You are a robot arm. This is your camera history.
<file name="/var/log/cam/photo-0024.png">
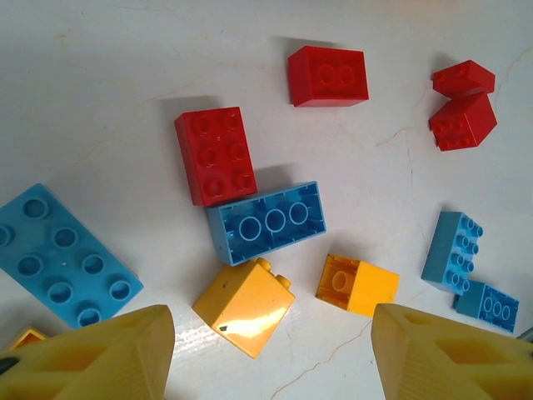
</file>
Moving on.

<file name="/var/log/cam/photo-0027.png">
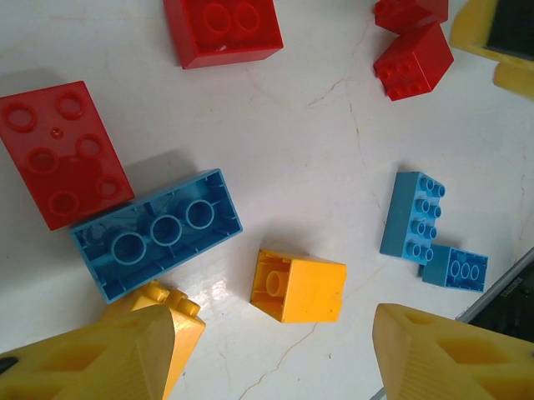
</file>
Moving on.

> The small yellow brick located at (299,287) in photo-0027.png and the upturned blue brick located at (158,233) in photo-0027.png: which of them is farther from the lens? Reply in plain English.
That would be the small yellow brick.
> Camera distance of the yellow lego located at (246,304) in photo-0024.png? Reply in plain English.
That's 163 mm.
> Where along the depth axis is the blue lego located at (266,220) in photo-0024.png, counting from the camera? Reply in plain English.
The depth is 179 mm.
